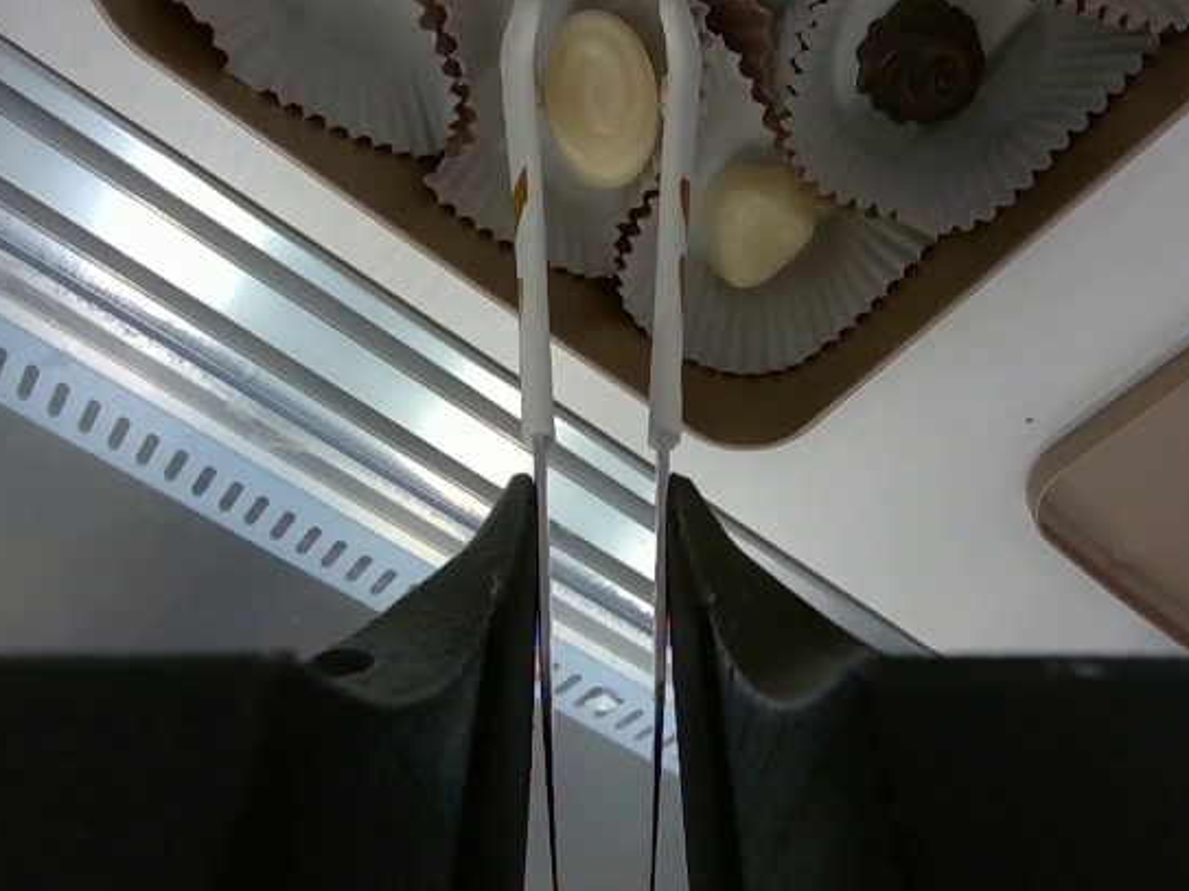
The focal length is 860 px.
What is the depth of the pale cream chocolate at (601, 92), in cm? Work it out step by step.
Real size ≈ 3.8 cm
Opposite edges: (601, 12), (601, 189)
Size in the image = 189 - 12 = 177 px
Depth = focal length · real size / size in the image = 860 · 3.8 / 177 = 18.5 cm
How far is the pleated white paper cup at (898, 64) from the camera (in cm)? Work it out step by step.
Real size ≈ 6.0 cm
Opposite edges: (811, 14), (1052, 153)
Size in the image = √((1052 - 811)² + (153 - 14)²) = 278 px
Depth = focal length · real size / size in the image = 860 · 6.0 / 278 = 18.6 cm
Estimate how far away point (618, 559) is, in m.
0.315
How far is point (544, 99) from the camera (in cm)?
19.5
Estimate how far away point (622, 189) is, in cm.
20.6
